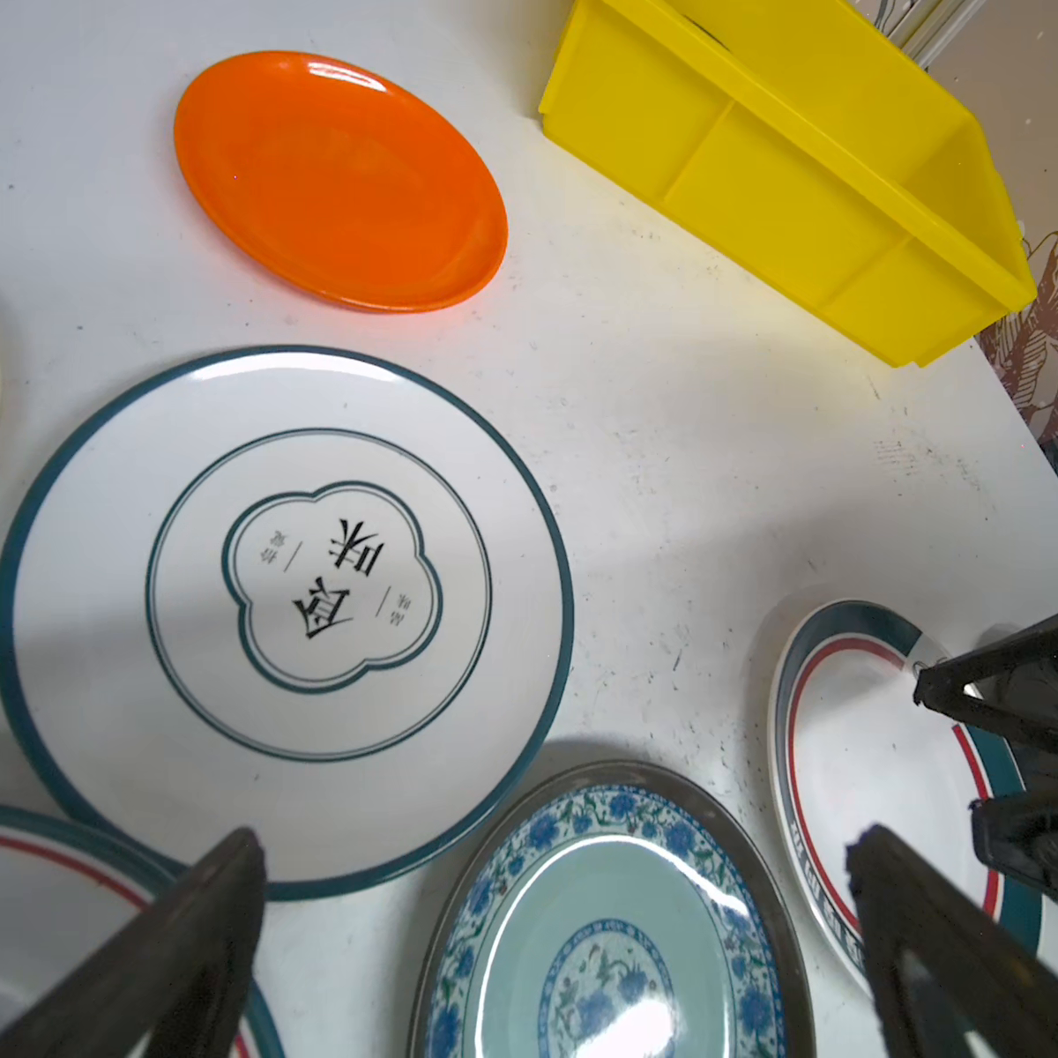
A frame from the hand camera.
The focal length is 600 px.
[request] need width of the white dark-rimmed plate seen at (286, 578)
[A] 35.1 cm [B] 17.7 cm [C] 24.9 cm [D] 12.6 cm
[reply] B
[request] Please estimate how far the white dark-rimmed plate seen at (286, 578) lies from the blue-patterned plate seen at (614, 938).
[A] 36.1 cm [B] 77.3 cm [C] 16.9 cm
[reply] C
[request] At what distance from the camera does the yellow plastic bin appear?
[A] 34.8 cm [B] 71.6 cm
[reply] A
